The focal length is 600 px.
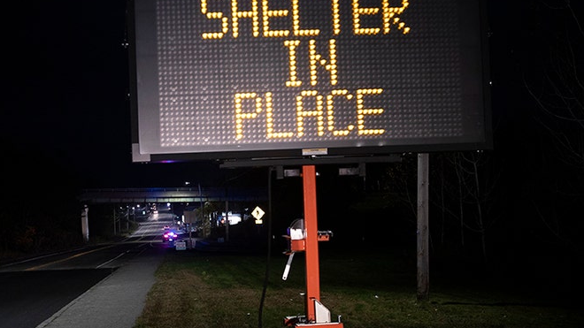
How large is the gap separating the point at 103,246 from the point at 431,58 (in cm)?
6834

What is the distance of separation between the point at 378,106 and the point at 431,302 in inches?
406

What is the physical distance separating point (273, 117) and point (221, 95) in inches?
17.4

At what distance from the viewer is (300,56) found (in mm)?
4800

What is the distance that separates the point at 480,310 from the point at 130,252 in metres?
37.6

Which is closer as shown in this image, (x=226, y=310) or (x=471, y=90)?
(x=471, y=90)

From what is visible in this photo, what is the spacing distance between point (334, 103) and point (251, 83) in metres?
0.68

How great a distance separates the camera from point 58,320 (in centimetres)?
1228

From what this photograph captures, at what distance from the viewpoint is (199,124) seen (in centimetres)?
461

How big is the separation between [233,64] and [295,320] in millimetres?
2153

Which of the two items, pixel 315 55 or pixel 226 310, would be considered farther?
pixel 226 310

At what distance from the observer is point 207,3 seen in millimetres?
4712

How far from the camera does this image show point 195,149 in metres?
4.59

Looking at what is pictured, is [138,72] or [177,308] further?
[177,308]

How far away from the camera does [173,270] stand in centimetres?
2512

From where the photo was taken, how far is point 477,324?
441 inches

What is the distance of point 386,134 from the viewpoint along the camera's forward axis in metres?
4.86

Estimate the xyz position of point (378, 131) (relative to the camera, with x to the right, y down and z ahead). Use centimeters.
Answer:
(67, -26, 485)

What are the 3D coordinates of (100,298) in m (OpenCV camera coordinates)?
(-5.26, 3.70, 15.82)

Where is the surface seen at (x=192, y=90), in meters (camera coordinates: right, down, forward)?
(-0.78, -0.58, 4.64)

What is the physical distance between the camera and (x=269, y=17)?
4777 millimetres
